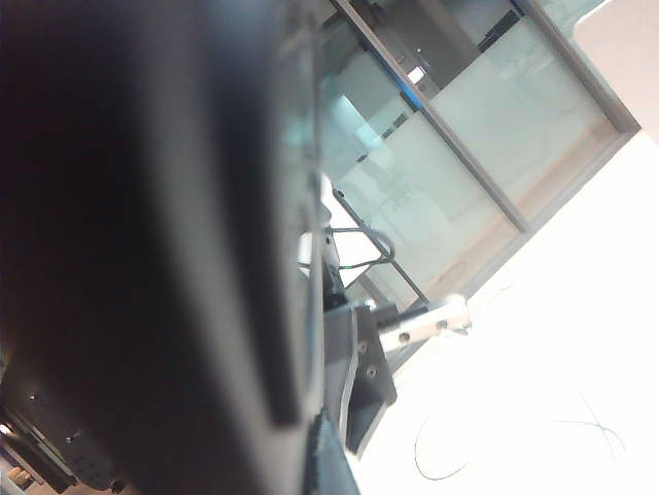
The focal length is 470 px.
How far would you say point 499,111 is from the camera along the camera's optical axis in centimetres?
290.5

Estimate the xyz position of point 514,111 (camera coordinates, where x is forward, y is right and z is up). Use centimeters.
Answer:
(291.3, 110.8, 82.9)

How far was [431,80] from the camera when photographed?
9.323ft

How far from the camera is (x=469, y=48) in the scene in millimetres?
2856

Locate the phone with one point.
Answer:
(155, 237)

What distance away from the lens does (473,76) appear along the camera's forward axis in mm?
2878

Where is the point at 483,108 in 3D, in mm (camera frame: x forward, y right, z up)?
(2895, 912, 844)

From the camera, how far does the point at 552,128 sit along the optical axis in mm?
2947

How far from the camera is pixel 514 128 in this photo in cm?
291.9

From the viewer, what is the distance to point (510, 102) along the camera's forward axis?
2907 millimetres

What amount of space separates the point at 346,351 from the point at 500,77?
10.051ft

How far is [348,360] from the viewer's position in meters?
0.208

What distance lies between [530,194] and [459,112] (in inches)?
26.84
